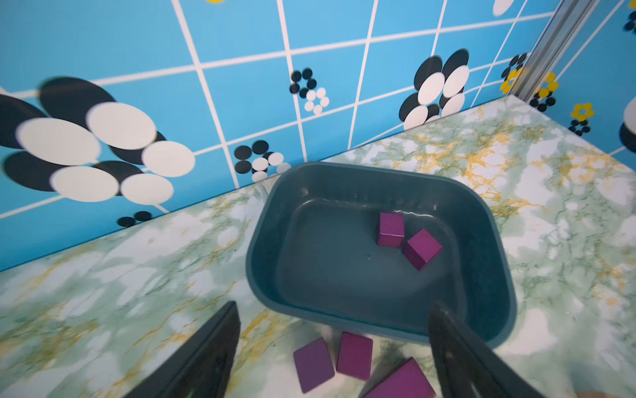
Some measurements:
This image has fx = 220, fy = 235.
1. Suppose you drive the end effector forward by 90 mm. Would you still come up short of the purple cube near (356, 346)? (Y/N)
N
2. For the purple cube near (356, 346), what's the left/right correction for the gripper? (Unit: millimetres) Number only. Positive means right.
25
